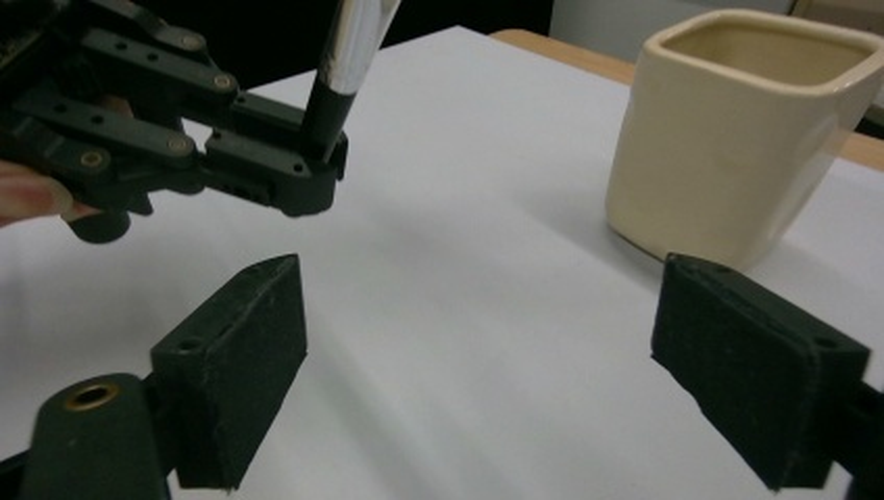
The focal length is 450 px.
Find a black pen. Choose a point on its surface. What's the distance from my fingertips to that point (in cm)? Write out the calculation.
Where the fingertips would meet: at (477, 276), depth ~ 11.2 cm
Black pen: at (363, 36), depth ~ 10.7 cm
Forward = object depth - fingertip depth = 10.7 - 11.2 = -0.5 cm
Right of the fingertips ~ -2.7 cm
Down from the fingertips ~ -5.7 cm
Straight-line distance = sqrt(forward**2 + right**2 + down**2) = sqrt((-0.5)**2 + (-2.7)**2 + (-5.7)**2) = 6.3 cm
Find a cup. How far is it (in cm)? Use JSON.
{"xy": [755, 86], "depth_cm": 16.8}
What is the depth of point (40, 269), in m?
0.27
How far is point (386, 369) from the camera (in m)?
0.21
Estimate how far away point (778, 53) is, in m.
0.22
